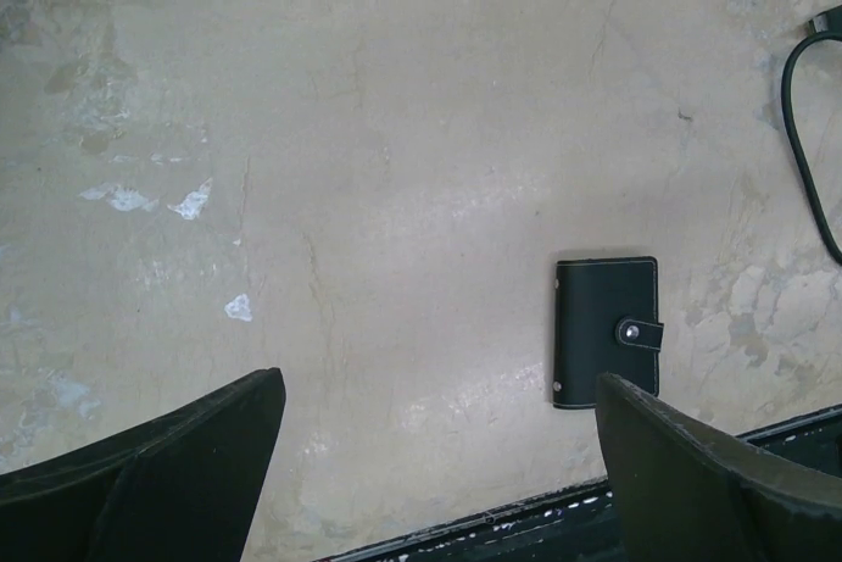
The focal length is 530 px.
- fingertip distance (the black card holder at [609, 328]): 24.8 centimeters
